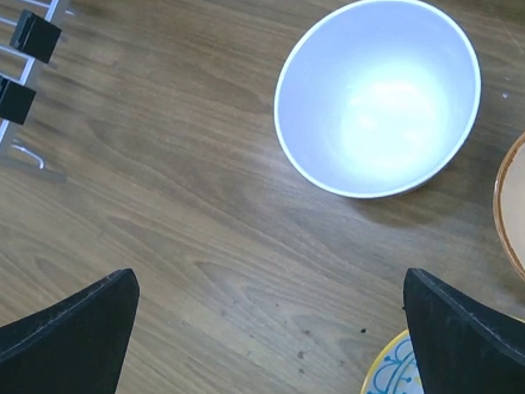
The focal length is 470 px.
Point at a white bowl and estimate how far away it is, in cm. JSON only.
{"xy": [377, 90], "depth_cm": 31.3}
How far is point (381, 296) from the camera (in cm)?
30.9
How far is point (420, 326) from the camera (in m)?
0.129
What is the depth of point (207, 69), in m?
0.382
